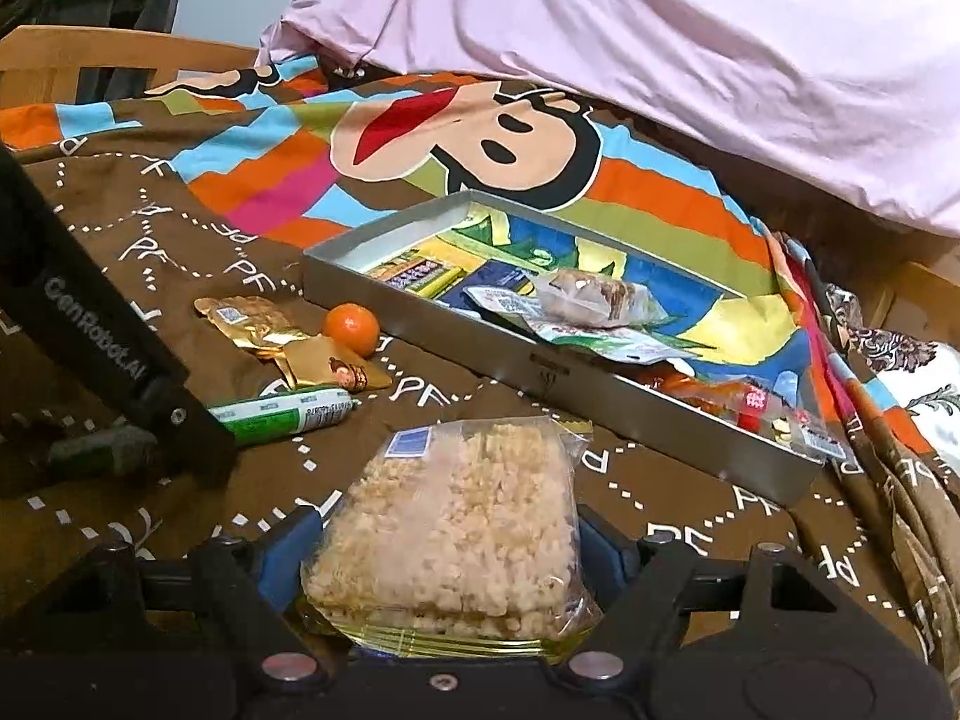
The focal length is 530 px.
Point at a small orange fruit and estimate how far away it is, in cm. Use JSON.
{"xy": [350, 325], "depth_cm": 29.2}
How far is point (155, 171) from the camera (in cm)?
34.0
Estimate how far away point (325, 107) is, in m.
0.500
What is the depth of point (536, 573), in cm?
11.3
